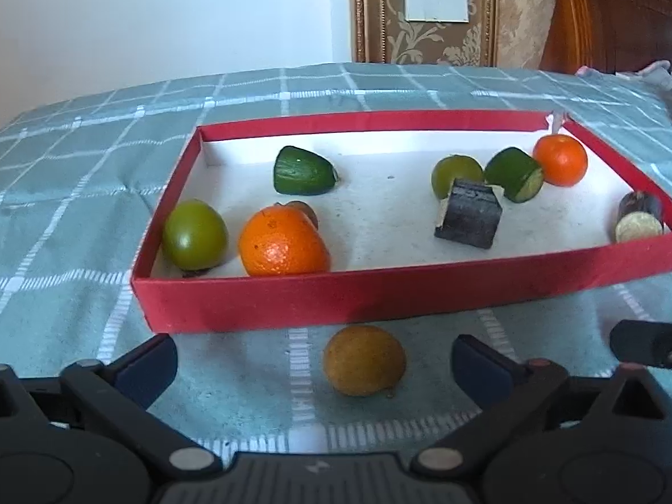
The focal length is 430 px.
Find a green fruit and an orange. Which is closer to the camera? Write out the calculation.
Green fruit: pixel (194, 235), depth ≈ 20.1 cm
Orange: pixel (283, 242), depth ≈ 17.7 cm
Compare the depths: 17.7 < 20.1
Answer: orange
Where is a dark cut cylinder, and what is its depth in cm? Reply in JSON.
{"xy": [469, 222], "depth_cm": 21.3}
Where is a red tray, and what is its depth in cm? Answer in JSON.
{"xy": [419, 299], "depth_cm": 18.0}
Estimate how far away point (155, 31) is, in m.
0.740
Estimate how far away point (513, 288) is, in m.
0.182
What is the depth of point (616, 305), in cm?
18.2
